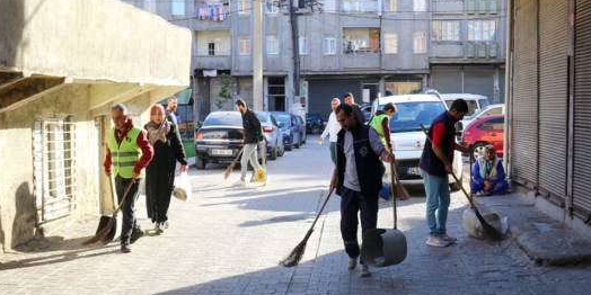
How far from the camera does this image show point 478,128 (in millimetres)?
19672

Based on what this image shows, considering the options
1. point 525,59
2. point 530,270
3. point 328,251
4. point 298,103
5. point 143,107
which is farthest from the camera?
point 298,103

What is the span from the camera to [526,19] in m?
11.7

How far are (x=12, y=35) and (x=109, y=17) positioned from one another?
9.03ft

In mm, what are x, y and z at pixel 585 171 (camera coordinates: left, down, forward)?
(-3258, 272, 8220)

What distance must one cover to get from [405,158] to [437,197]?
17.8ft

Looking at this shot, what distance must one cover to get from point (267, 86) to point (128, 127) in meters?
43.6

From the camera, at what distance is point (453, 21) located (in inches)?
1971

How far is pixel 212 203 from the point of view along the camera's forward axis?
1369 cm

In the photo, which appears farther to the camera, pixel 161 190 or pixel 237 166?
pixel 237 166

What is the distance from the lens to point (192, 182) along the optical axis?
1752 centimetres

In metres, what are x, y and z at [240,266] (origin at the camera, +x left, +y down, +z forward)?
(0.60, 1.31, 8.22)

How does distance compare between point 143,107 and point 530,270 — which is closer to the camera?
point 530,270

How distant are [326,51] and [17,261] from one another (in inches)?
1722

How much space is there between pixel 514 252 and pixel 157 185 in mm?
4827

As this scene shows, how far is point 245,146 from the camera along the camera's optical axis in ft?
53.6

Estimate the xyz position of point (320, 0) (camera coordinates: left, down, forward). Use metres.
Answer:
(-1.74, -10.07, 50.90)

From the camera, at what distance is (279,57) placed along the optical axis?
51475mm

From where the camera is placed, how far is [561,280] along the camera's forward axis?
6.87m

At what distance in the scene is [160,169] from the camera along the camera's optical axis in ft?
33.7

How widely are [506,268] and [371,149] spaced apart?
1.91 m

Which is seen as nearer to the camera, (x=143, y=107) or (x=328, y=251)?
(x=328, y=251)

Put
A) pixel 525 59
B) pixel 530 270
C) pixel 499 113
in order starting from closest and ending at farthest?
pixel 530 270
pixel 525 59
pixel 499 113
